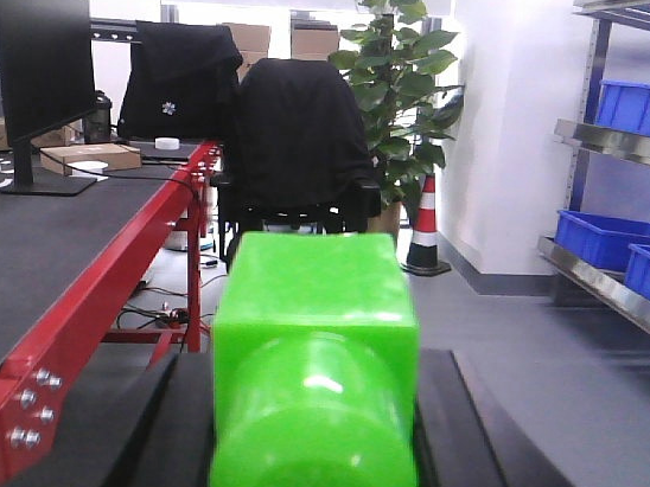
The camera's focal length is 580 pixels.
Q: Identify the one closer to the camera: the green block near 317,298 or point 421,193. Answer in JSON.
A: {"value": "green block near 317,298"}
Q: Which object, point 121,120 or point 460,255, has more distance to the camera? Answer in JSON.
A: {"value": "point 460,255"}
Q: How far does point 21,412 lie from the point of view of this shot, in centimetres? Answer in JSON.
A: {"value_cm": 63}
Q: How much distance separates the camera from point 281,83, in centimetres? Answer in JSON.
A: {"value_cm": 234}
